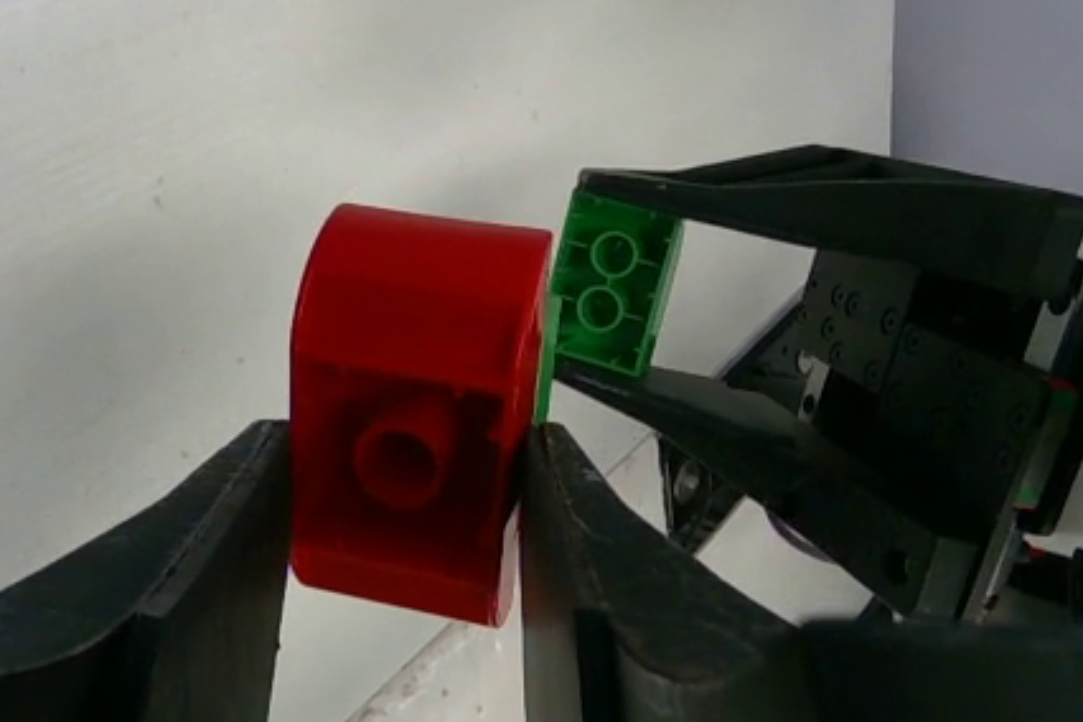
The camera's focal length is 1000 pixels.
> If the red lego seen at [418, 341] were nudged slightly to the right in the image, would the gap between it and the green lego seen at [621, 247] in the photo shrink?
yes
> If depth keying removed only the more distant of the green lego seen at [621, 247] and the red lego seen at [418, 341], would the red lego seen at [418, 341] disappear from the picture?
no
